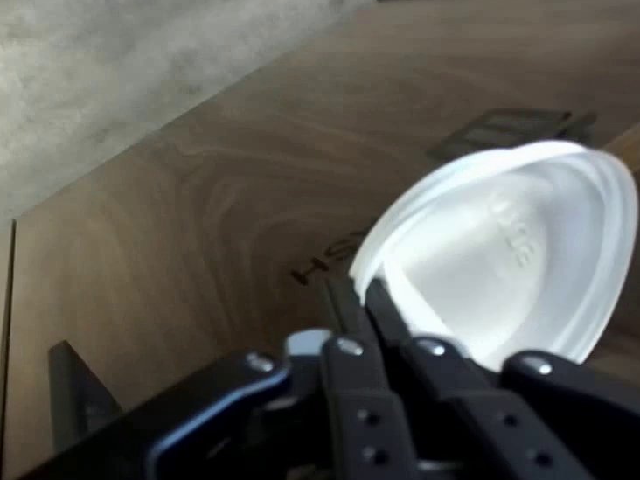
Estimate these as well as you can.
Comparing the surface at x=164, y=184 with the surface at x=144, y=44, the object at greater depth is the surface at x=144, y=44.
A straight line from the surface at x=521, y=107 to the surface at x=164, y=184 would be 28.6cm long.
Checking the surface at x=521, y=107 against the surface at x=429, y=344, the one with less depth is the surface at x=429, y=344.
In camera coordinates, the surface at x=536, y=26 has a depth of 43.6cm.
The range from the camera to the surface at x=447, y=268 is 18.1cm.
The camera depth at the surface at x=30, y=36 is 70.1cm.
